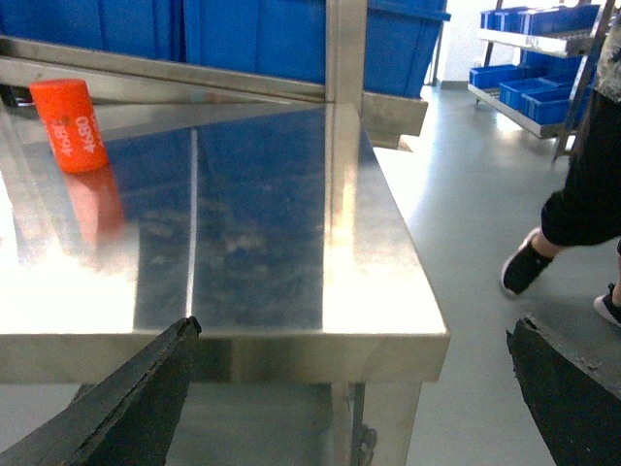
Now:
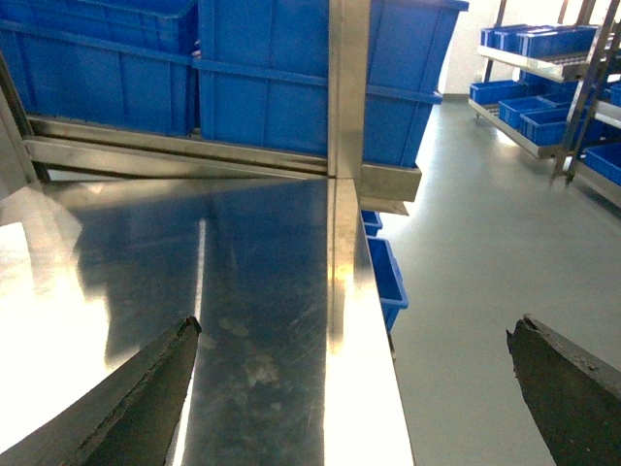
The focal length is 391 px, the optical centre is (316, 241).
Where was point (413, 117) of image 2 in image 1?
[419, 38]
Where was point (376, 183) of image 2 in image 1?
[379, 115]
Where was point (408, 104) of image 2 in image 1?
[413, 22]
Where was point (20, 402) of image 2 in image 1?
out of view
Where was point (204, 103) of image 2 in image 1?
[189, 22]
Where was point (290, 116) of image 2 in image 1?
[284, 37]
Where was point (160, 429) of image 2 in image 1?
on the gripper
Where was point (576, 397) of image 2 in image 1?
on the gripper
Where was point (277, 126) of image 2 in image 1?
[269, 50]
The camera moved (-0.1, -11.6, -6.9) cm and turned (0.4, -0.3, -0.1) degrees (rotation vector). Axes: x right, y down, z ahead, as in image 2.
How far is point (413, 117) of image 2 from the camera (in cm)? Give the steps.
Match in image 1: (419, 38)
Lens distortion: small
Corrected for the turn = (419, 38) rotated by (-0.4, 0.3, 0.1) degrees = (421, 41)
Disparity in y = 41 - 117 = -76 px
Pixels from centre = 41 - 241 = -200 px
Depth = (focal length × move down - pixels from centre × move ahead) / disparity = (391 × (-11.6) - (-200) × (-6.9)) / (-76) = (-4535.6 - 1380) / (-76) = -5915.6 / (-76) = 77.8 cm
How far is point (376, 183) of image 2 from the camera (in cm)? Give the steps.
Match in image 1: (379, 115)
Lens distortion: small
Corrected for the turn = (379, 115) rotated by (-0.4, 0.3, 0.1) degrees = (381, 118)
Disparity in y = 118 - 183 = -65 px
Pixels from centre = 118 - 241 = -123 px
Depth = (focal length × move down - pixels from centre × move ahead) / disparity = (391 × (-11.6) - (-123) × (-6.9)) / (-65) = (-4535.6 - 848.7) / (-65) = -5384.3 / (-65) = 82.8 cm
